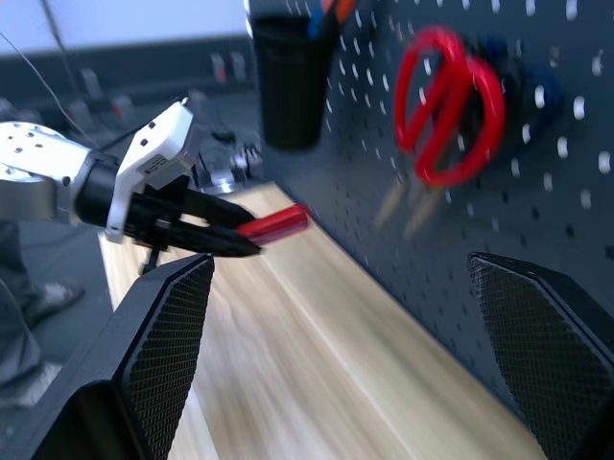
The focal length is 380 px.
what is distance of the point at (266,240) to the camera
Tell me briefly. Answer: The z-distance from the camera to the point at (266,240) is 12.5 inches.
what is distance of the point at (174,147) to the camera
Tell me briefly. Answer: The z-distance from the camera to the point at (174,147) is 9.4 inches.
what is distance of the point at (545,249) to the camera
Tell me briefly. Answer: The z-distance from the camera to the point at (545,249) is 9.3 inches.
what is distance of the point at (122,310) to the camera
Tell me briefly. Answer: The z-distance from the camera to the point at (122,310) is 2.8 inches.
